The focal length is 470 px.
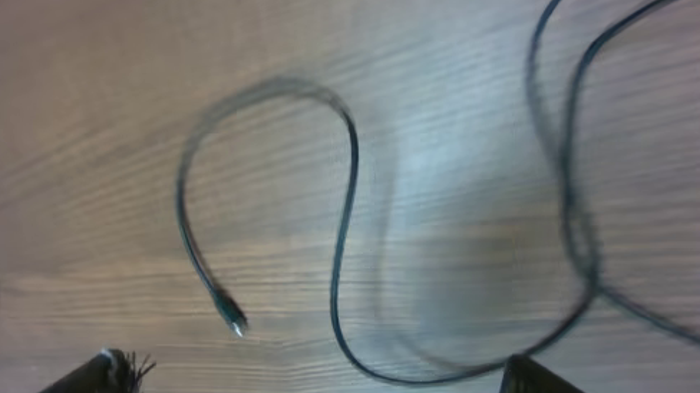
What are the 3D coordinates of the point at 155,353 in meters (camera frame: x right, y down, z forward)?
(-0.161, 0.130, 0.374)

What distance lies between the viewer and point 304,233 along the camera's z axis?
0.332 metres

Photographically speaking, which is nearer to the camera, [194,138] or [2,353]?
[194,138]

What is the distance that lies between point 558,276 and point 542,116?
98 millimetres

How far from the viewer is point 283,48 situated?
325 mm

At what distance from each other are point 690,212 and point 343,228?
204 mm

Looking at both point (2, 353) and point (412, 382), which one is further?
point (2, 353)

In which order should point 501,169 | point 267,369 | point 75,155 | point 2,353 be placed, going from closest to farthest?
point 501,169 → point 267,369 → point 75,155 → point 2,353

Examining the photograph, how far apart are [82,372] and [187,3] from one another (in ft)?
1.071

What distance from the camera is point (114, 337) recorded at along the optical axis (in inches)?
15.10

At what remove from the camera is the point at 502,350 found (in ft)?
0.996

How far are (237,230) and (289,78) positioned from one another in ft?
0.386

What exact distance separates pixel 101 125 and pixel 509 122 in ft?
1.023

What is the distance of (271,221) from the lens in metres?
0.338

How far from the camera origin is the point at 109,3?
1.178 ft

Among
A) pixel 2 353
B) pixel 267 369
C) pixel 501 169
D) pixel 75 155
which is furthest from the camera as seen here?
pixel 2 353

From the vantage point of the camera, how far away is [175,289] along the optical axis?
14.33 inches

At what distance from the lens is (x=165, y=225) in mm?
362

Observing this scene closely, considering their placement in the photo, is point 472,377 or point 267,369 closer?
point 472,377

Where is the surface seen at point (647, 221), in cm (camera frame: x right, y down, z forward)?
(17.2, 1.5, 27.7)

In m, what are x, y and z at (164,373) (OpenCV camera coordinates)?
(-0.154, 0.147, 0.374)

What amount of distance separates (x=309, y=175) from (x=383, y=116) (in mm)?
66

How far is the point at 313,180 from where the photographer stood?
0.327 metres
